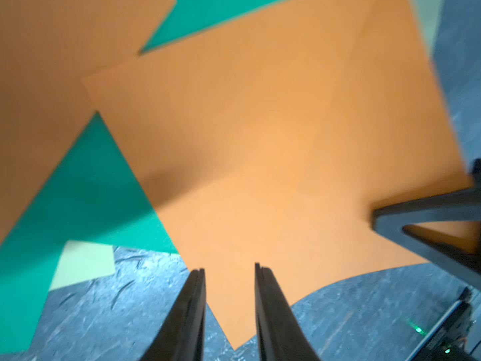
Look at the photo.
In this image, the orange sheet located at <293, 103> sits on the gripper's right.
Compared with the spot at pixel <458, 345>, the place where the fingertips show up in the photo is higher.
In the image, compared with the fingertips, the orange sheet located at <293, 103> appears higher.
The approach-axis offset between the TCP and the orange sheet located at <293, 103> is 7.3 centimetres.
